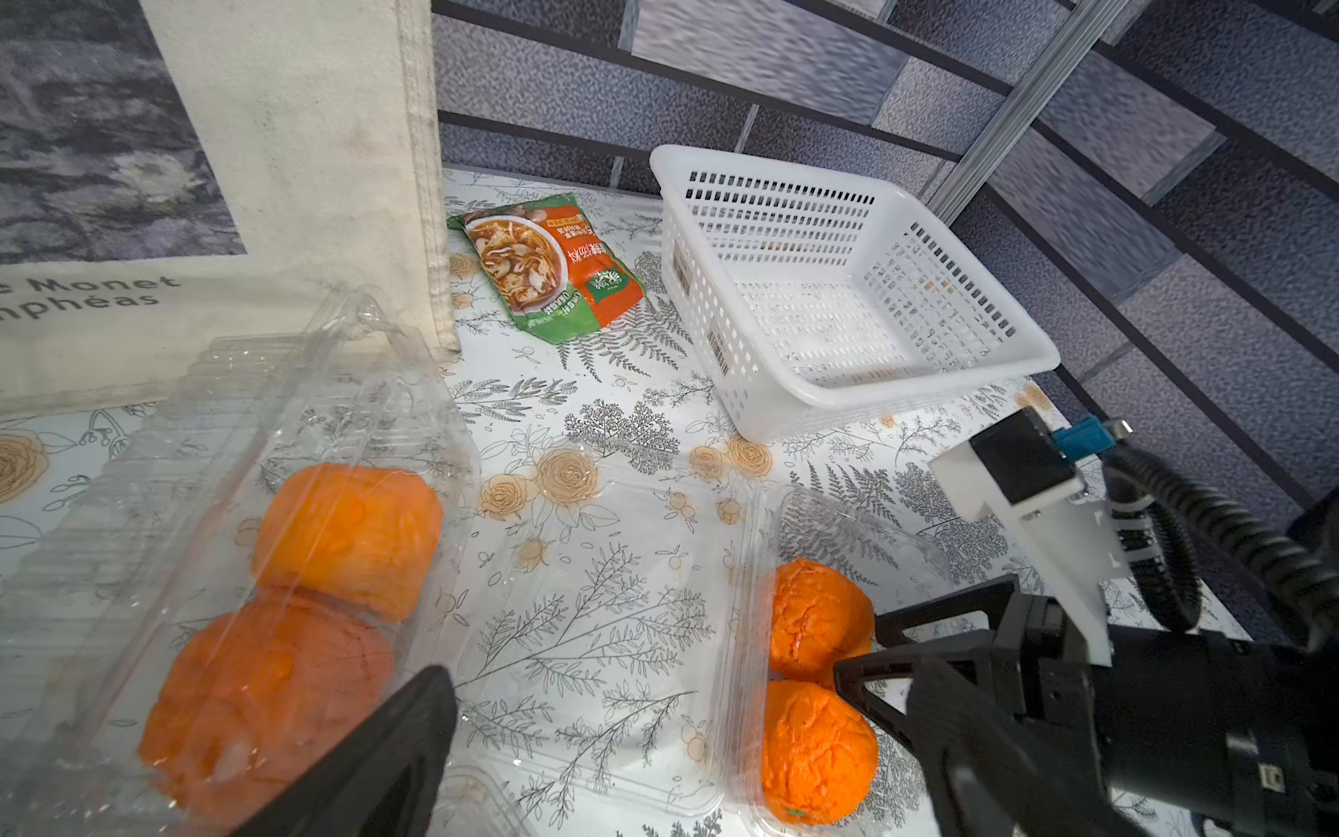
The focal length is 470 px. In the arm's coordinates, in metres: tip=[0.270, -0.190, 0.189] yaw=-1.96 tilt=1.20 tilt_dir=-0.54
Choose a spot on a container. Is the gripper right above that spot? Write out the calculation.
Container: at (806, 524)
Going straight down, the gripper lands at: (551, 774)
Error right in the image ≈ 0.165 m
Error up in the image ≈ 0.148 m
Image right, in the arm's axes = (cos(yaw), sin(yaw)) = (cos(-1.96), sin(-1.96)) = (-0.379, -0.925)
Image up, in the arm's axes = (-sin(yaw), cos(yaw)) = (0.925, -0.379)
Move = error right · image right + error up · image up = 0.165 · (-0.379, -0.925) + 0.148 · (0.925, -0.379) = (0.074, -0.209) m
Goal = tip + move = (0.270, -0.190) + (0.074, -0.209) = (0.344, -0.399) m
Length of the move = √(0.074² + (-0.209)²) = 0.222 m
Lined up (within 0.02 m)? 0.222 ≥ 0.02, so no
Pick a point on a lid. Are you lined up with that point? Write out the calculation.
Lid: at (593, 667)
Going straight down, the gripper lands at: (551, 774)
Error right in the image ≈ 0.014 m
Error up in the image ≈ 0.045 m
Image right, in the arm's axes = (cos(yaw), sin(yaw)) = (cos(-1.96), sin(-1.96)) = (-0.379, -0.925)
Image up, in the arm's axes = (-sin(yaw), cos(yaw)) = (0.925, -0.379)
Move = error right · image right + error up · image up = 0.014 · (-0.379, -0.925) + 0.045 · (0.925, -0.379) = (0.036, -0.030) m
Goal = tip + move = (0.270, -0.190) + (0.036, -0.030) = (0.306, -0.220) m
Length of the move = √(0.036² + (-0.030)²) = 0.047 m
Lined up (within 0.02 m)? 0.047 ≥ 0.02, so no
